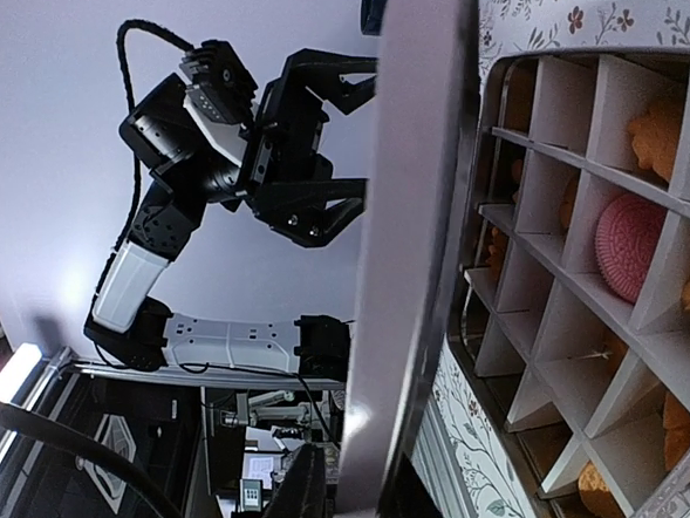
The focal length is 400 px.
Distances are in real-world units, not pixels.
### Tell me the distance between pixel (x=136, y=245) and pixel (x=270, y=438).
roughly 4.053 metres

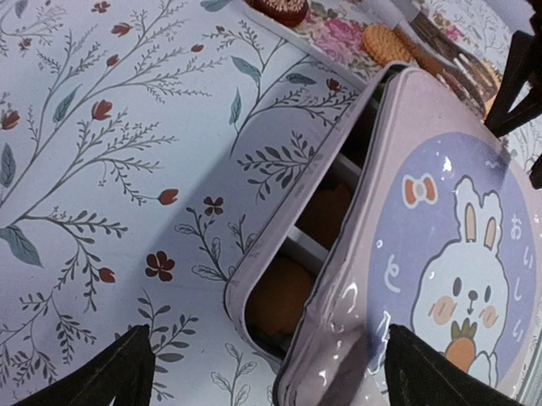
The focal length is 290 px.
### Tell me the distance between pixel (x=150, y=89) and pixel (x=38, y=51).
roughly 0.111 metres

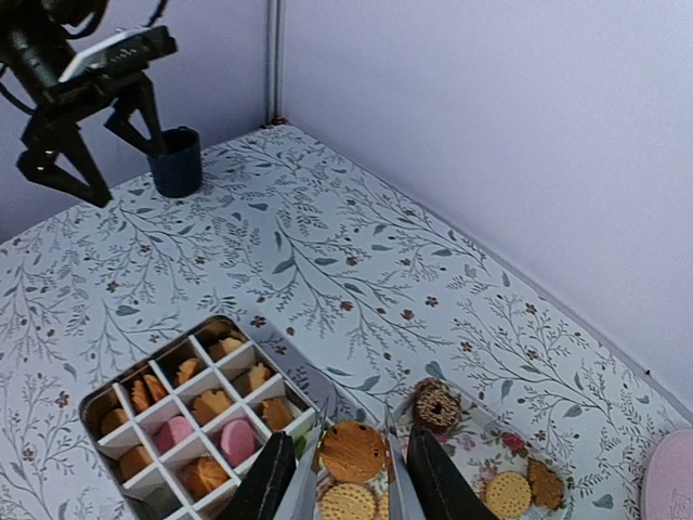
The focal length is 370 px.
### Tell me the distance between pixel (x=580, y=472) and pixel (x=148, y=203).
roughly 0.700 metres

